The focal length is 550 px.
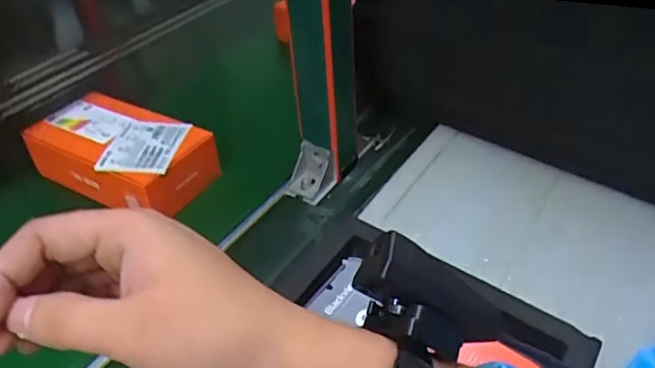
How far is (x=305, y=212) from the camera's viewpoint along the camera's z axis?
1.831 ft

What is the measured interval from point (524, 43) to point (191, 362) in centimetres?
34.6

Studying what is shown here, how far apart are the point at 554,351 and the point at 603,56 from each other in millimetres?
323

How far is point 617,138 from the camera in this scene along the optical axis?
0.664m

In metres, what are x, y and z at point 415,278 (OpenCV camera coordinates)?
(0.041, 0.044, 0.256)

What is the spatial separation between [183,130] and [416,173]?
0.250 metres

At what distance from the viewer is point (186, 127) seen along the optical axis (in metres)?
0.594

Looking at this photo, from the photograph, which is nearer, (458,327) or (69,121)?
(458,327)

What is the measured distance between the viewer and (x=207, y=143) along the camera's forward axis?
0.588 m

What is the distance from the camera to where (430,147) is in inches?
21.57

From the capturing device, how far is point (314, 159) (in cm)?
59.7

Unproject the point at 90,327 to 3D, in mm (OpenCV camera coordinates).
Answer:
(-88, 53, 205)

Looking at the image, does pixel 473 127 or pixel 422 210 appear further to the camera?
pixel 473 127

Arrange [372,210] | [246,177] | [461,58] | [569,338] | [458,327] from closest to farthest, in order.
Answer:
[458,327] → [569,338] → [461,58] → [372,210] → [246,177]

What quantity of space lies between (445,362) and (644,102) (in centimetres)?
51.7

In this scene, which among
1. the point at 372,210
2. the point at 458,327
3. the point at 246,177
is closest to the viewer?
the point at 458,327

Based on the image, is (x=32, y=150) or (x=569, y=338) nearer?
(x=569, y=338)

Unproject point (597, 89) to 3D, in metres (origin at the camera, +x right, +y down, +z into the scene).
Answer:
(0.312, -0.109, 0.639)

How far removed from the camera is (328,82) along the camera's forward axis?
541 mm

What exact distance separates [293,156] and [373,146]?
0.110 meters

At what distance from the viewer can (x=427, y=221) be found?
21.67 inches

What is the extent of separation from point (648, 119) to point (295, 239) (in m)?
0.455

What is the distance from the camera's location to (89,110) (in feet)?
2.102
